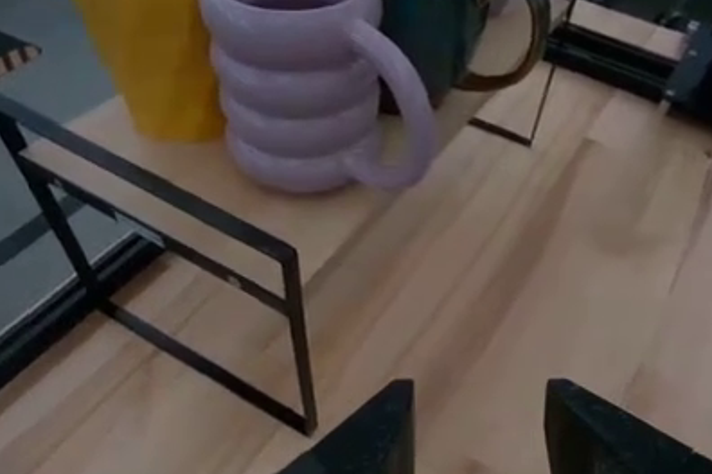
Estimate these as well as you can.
1. If someone said the camera shows the ribbed lilac mug located at <301, 51> on the gripper's left, would you disagree or agree?
agree
2. Which of the ribbed lilac mug located at <301, 51> or the dark mug located at <437, 9> does not have the other one to its left, from the camera's view?
the ribbed lilac mug
